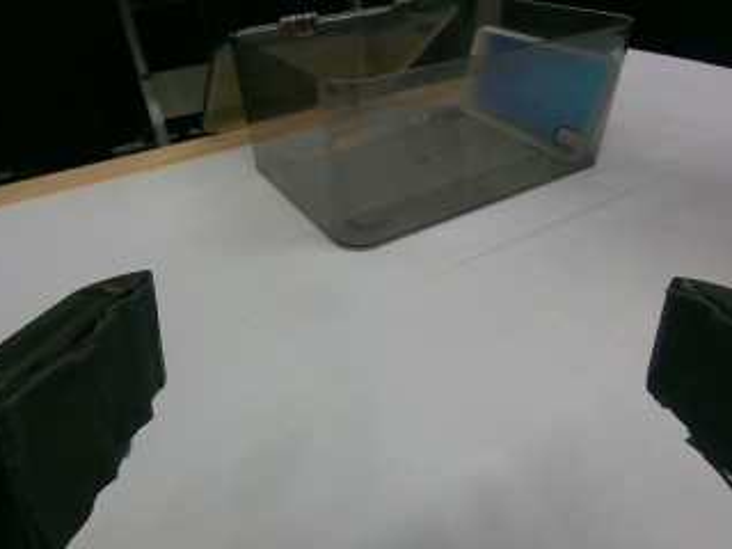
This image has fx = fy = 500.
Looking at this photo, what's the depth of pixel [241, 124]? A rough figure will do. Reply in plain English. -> It's about 48 cm away.
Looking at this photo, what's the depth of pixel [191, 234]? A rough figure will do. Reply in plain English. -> It's about 32 cm away.
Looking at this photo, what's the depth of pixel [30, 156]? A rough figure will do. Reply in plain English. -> It's about 165 cm away.
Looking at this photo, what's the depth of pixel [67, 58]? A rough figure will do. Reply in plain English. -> It's about 142 cm away.
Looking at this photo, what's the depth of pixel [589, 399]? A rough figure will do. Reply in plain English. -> It's about 20 cm away.
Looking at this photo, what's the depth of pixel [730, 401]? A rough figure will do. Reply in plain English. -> It's about 7 cm away.
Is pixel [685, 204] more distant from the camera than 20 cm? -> yes
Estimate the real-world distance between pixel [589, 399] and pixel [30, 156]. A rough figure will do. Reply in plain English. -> I get 195 cm.
